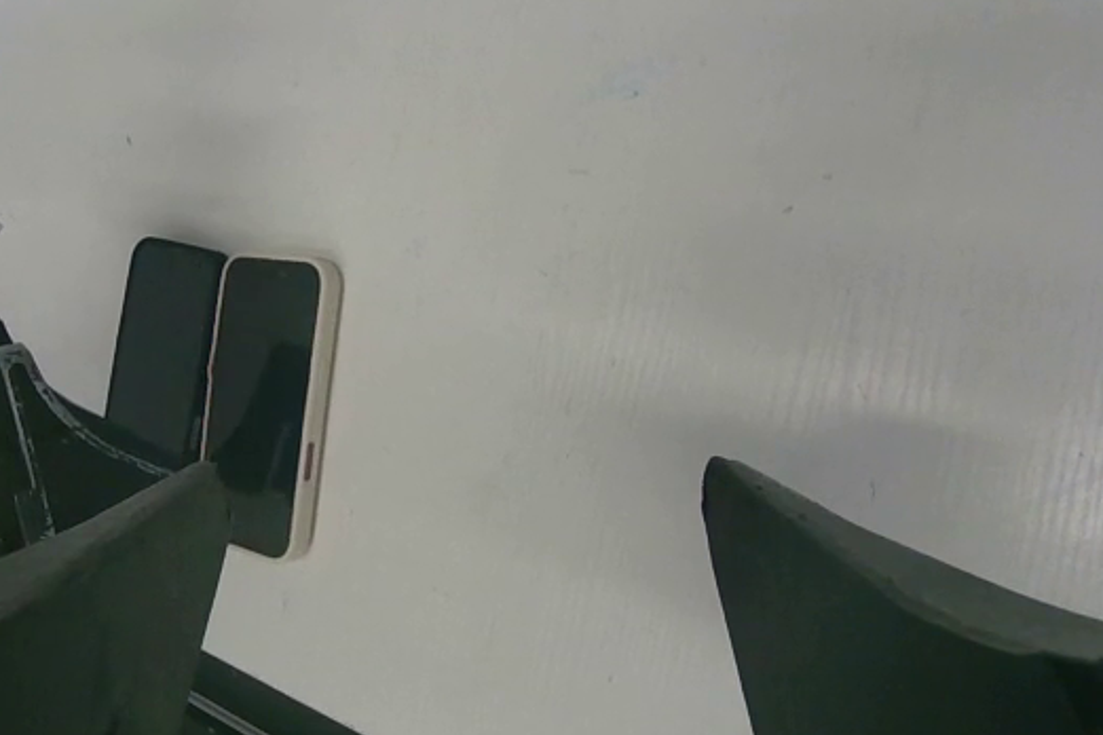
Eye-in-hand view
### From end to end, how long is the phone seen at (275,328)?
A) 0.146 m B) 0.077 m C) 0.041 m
A

